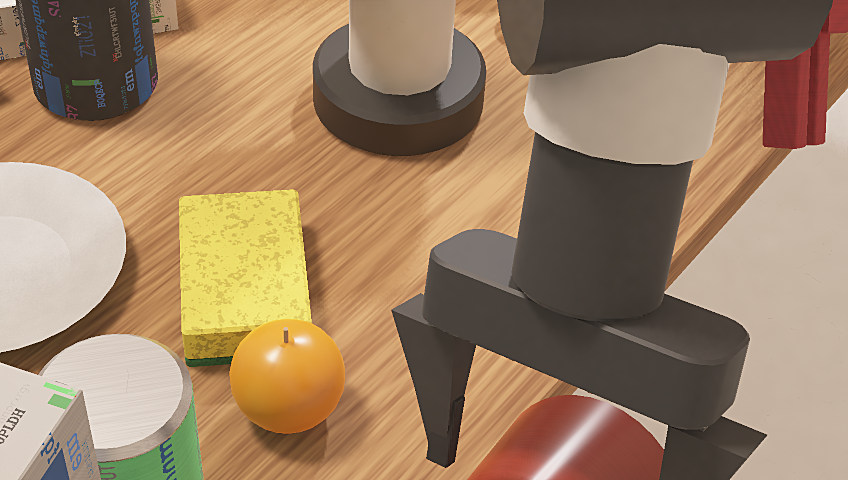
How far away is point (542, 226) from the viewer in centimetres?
51.1

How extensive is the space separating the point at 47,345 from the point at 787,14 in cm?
50.0

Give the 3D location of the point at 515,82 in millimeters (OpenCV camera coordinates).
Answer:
(64, -110, 992)

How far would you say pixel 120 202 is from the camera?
2.932ft

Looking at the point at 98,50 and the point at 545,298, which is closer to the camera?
the point at 545,298

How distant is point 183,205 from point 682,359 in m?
0.43

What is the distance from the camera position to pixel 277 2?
104.5 centimetres

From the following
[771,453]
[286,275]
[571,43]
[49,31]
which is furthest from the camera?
[771,453]

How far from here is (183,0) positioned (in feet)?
3.42

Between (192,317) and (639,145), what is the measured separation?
37.6cm

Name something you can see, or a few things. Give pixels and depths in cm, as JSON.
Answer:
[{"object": "sponge", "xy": [238, 269], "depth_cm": 81.6}]

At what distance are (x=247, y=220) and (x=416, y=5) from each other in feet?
0.55

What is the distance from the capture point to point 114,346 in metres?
0.67

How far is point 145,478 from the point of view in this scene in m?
0.65

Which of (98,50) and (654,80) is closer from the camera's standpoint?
(654,80)

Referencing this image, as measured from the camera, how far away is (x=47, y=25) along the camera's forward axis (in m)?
0.89

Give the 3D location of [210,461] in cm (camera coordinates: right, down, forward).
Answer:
(-11.4, 11.8, 76.1)

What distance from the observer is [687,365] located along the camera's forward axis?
500 millimetres
